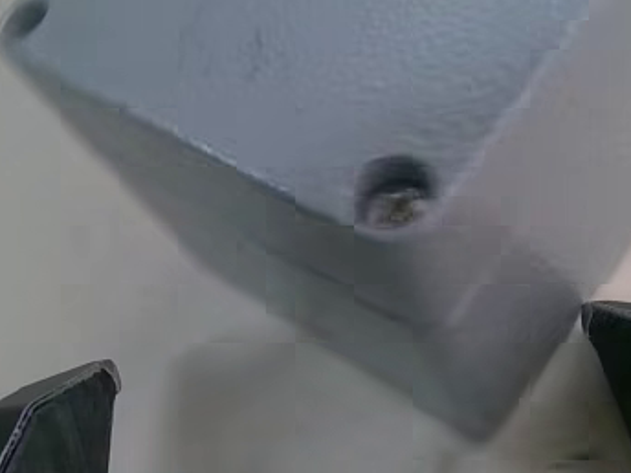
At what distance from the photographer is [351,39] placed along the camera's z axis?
0.248 feet

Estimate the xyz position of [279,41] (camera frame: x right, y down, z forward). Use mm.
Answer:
(-4, -21, 79)

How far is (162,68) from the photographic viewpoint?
0.267 ft

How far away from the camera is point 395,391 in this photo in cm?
11.8

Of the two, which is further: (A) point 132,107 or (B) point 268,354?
(B) point 268,354

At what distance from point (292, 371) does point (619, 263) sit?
5.8cm

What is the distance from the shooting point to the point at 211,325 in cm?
13.7

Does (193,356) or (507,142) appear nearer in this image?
(507,142)

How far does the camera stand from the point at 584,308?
0.110 meters

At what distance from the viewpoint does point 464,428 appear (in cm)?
11.0

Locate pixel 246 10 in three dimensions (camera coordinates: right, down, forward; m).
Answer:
(-0.008, -0.025, 0.082)

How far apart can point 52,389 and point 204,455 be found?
4.4 centimetres

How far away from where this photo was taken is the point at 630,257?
119mm

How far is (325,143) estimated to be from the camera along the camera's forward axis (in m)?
0.069

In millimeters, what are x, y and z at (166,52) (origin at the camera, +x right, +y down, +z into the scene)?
(-17, -21, 83)

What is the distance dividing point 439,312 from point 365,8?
33mm

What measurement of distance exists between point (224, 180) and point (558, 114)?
35 millimetres

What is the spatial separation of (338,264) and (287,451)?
2.06 inches

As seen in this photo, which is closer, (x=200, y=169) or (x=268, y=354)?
(x=200, y=169)

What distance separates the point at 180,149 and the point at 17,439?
0.116 feet

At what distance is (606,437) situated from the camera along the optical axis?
4.06 inches
